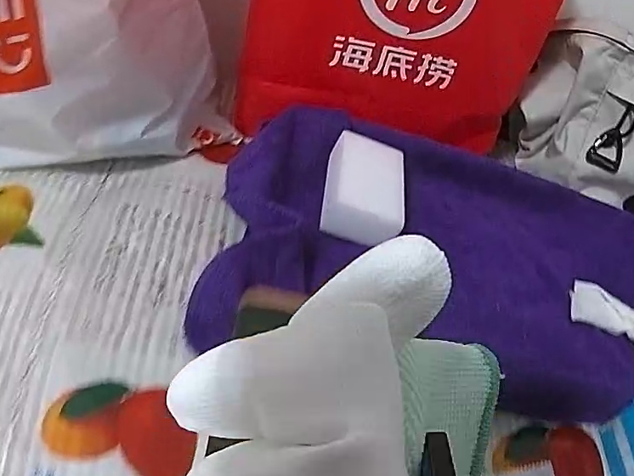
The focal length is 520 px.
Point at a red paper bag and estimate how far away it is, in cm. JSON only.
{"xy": [421, 6], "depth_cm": 32.6}
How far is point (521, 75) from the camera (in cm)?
38.4
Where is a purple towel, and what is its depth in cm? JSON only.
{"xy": [514, 269], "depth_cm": 39.0}
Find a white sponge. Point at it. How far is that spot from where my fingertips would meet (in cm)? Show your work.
Where the fingertips would meet: pixel (393, 451), depth ≈ 13.1 cm
White sponge: pixel (365, 189), depth ≈ 33.8 cm
Ahead = object depth - fingertip depth = 33.8 - 13.1 = 20.7 cm
Right of the fingertips ≈ -1.9 cm
Down from the fingertips ≈ -11.8 cm
Distance = √(ahead² + right² + down²) = √(20.7² + (-1.9)² + (-11.8)²) = 23.9 cm
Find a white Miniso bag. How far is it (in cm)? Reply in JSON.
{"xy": [55, 6], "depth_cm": 19.9}
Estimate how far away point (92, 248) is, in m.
0.285
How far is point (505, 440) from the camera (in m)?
0.299
